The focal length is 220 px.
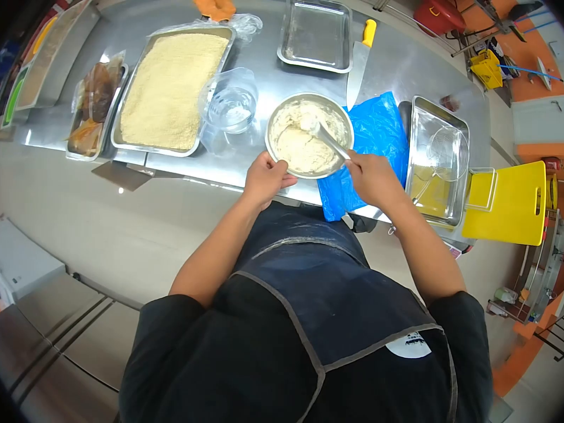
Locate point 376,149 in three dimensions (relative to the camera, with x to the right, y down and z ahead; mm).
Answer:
(252, -167, 522)

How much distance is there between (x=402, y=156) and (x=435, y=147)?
0.492ft

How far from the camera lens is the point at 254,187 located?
0.394 meters

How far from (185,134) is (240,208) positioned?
25.9 cm

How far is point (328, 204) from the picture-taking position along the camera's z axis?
0.546 m

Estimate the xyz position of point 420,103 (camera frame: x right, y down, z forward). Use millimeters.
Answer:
(468, -373, 556)

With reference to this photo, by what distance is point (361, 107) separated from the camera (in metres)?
0.508

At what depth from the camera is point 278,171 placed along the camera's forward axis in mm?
417

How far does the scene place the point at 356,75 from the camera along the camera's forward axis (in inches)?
19.50

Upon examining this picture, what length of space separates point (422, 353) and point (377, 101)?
0.583 metres

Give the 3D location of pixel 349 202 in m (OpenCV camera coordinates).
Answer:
(0.171, -0.024, 0.533)

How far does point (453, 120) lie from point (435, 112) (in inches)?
3.09

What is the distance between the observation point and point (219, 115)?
1.568 ft

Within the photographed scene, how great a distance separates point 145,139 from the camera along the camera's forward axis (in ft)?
1.479

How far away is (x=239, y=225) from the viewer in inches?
14.86

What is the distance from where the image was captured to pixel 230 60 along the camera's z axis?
1.690 ft
